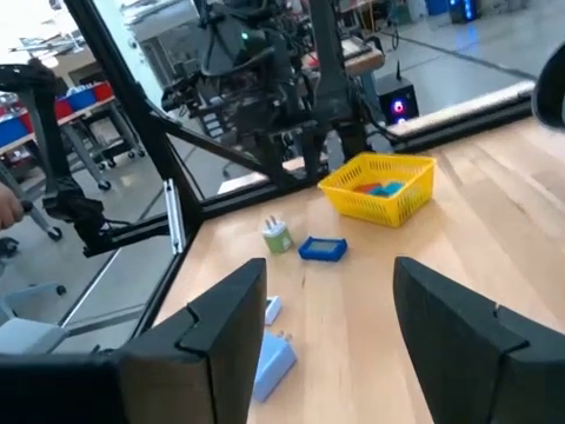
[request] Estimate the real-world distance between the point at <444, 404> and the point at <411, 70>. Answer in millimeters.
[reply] Close to 4937 mm.
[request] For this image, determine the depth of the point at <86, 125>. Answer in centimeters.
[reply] I'd estimate 525.0 cm.
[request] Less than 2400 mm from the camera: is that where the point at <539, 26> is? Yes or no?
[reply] no
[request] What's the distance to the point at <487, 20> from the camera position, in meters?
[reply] Roughly 4.993 m.
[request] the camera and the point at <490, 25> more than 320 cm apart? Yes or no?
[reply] yes
